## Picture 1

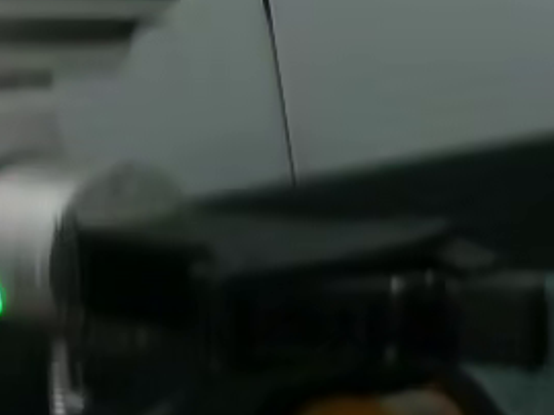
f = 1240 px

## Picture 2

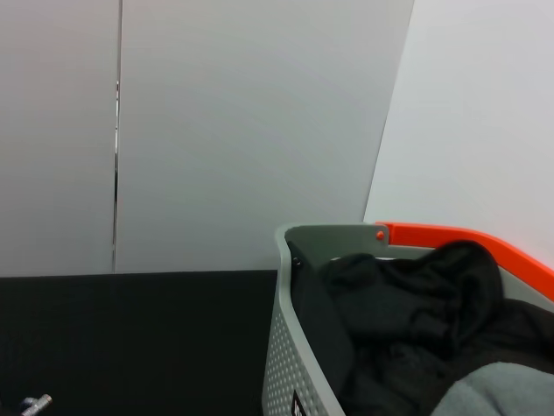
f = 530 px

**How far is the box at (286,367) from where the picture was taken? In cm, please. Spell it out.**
Forty-four centimetres

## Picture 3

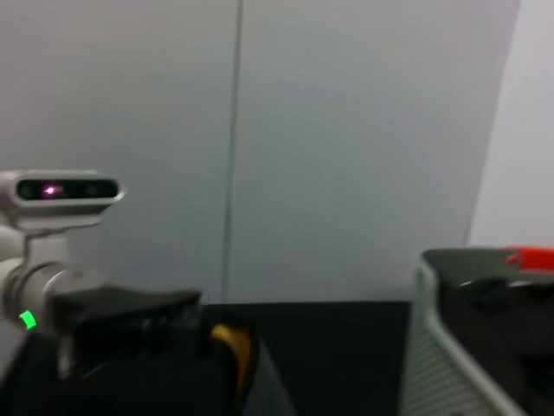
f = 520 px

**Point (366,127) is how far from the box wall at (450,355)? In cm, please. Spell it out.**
Forty-one centimetres

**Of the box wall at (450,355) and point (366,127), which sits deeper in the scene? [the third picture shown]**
Point (366,127)

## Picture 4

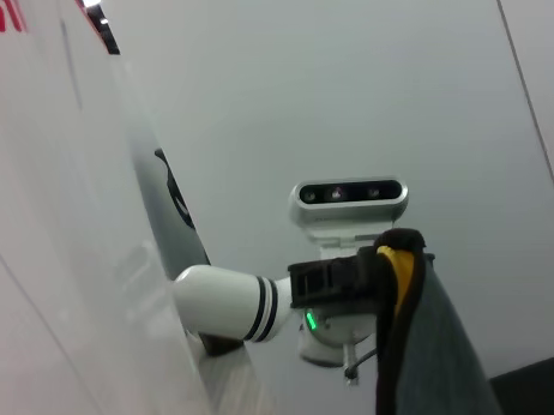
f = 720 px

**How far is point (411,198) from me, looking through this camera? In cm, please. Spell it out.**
Eighty-three centimetres

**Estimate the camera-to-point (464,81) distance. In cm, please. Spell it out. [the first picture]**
Seventy-seven centimetres

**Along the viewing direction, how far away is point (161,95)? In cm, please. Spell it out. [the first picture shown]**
Seventy-four centimetres

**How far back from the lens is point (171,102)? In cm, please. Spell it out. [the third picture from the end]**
Seventy centimetres

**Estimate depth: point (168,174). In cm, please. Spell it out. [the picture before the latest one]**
Seventy centimetres

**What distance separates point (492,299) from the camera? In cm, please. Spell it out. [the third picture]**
Fifty centimetres

